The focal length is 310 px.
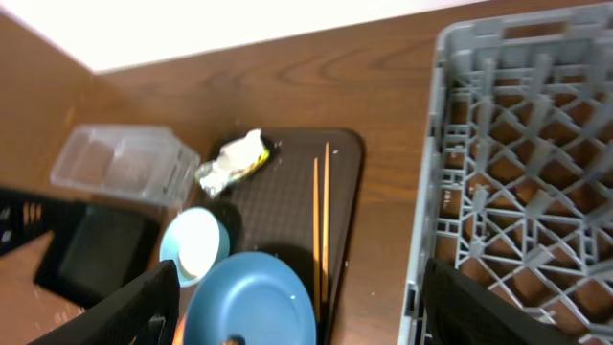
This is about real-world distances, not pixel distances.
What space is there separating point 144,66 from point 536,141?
92.1 centimetres

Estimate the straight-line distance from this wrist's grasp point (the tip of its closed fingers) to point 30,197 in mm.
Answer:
335

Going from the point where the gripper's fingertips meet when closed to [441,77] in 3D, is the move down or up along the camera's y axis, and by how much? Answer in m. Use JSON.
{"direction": "up", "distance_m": 0.147}

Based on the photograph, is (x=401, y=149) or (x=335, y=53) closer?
(x=401, y=149)

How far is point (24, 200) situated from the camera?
29.4cm

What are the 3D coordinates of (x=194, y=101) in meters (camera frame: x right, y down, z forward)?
(-0.248, -0.160, 0.708)

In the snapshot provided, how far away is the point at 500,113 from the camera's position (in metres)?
0.41

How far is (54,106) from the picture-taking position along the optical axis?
2.924 ft

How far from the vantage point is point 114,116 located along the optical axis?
82.9 centimetres

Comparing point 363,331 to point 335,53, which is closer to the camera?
point 363,331

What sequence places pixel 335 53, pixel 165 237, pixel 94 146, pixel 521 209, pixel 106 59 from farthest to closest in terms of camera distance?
pixel 106 59 > pixel 94 146 > pixel 335 53 > pixel 165 237 > pixel 521 209

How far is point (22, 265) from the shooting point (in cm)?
73.6

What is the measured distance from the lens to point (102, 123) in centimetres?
83.9

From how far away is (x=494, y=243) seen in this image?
353mm

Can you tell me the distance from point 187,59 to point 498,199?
2.461 ft

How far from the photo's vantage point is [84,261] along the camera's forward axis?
646mm

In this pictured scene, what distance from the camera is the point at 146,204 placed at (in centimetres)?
64.0

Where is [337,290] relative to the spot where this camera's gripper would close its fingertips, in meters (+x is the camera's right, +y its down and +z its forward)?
(0.046, 0.127, 0.324)

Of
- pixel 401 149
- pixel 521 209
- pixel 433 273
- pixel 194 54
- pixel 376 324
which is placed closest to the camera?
pixel 433 273

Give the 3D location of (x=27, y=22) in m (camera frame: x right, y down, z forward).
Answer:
(-0.727, -0.391, 0.813)

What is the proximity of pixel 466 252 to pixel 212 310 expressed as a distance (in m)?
0.36

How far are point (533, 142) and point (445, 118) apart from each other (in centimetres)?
10.5

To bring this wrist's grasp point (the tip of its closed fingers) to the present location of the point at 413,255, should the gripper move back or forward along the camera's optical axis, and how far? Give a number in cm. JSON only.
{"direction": "forward", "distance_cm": 20.8}

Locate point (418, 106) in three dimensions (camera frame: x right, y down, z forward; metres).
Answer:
(0.176, -0.098, 0.475)

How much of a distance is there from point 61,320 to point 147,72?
61.7cm

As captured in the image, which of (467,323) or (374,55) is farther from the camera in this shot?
(374,55)

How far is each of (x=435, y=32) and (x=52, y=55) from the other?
1.01 metres
